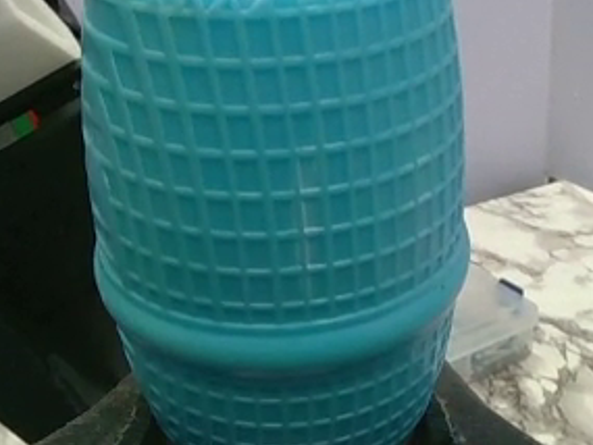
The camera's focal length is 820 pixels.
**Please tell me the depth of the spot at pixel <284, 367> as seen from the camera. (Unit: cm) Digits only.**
8.2

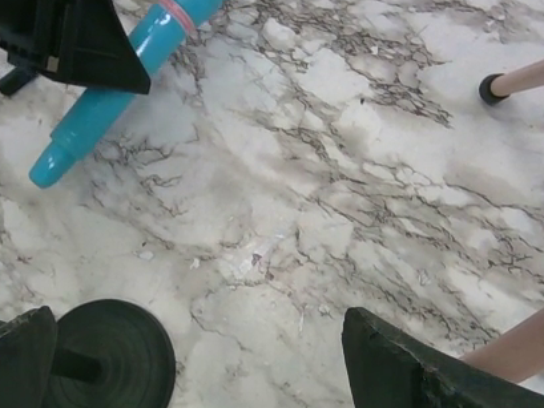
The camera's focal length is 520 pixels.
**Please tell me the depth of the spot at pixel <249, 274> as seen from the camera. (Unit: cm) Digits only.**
37.6

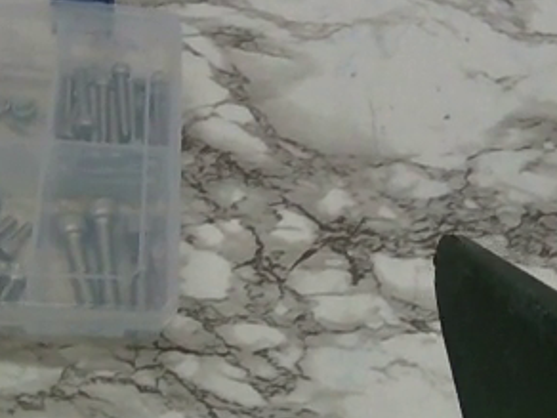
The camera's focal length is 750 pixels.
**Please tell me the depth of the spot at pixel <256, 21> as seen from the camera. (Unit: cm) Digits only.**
37.1

